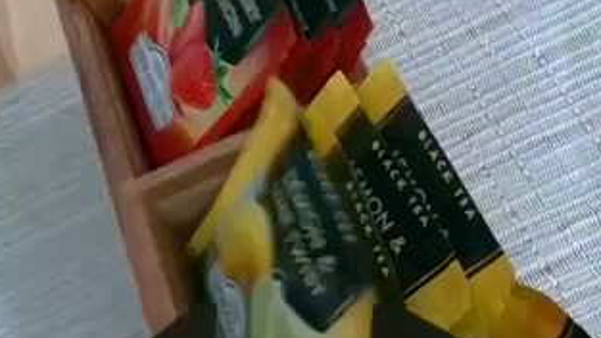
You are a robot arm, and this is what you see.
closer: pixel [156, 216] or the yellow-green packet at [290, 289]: The yellow-green packet at [290, 289]
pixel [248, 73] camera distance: 17 cm
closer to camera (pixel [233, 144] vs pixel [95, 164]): Pixel [233, 144]
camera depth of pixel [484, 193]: 21 cm
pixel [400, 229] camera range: 14 cm
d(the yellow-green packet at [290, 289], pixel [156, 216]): 5 cm
